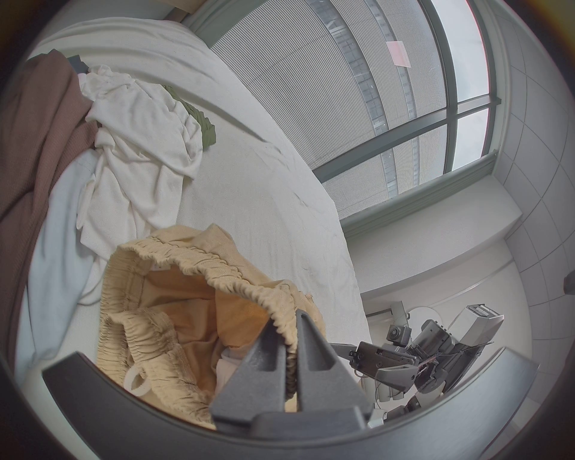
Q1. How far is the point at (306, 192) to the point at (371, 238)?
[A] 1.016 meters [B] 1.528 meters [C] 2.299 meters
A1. B

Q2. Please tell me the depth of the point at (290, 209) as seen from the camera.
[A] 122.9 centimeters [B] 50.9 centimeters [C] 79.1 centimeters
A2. B

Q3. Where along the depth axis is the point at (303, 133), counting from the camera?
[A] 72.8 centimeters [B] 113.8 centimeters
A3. B

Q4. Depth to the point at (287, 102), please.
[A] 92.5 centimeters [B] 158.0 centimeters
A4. A

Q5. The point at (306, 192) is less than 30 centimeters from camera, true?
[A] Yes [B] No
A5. B

